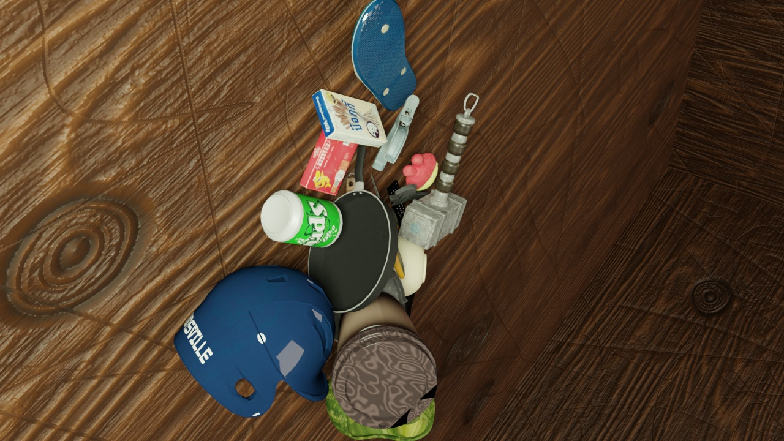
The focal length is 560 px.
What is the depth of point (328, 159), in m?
1.02
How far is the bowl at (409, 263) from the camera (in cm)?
129.2
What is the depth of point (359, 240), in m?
1.02
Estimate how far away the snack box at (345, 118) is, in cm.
98.3
